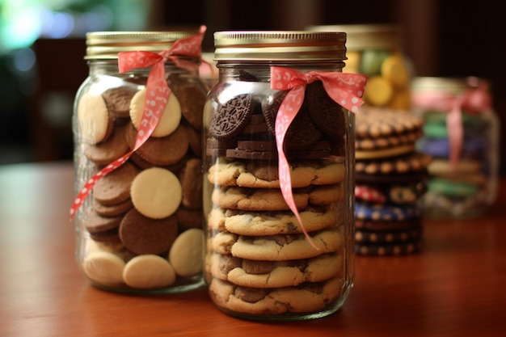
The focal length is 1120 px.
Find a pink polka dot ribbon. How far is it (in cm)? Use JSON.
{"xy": [151, 95], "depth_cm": 77.4}
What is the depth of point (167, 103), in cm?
77.9
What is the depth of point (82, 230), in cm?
80.8
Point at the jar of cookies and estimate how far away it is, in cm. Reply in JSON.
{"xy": [280, 174], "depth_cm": 70.3}
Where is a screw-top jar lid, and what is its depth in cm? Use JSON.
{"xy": [279, 45], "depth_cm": 71.1}
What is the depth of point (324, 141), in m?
0.724
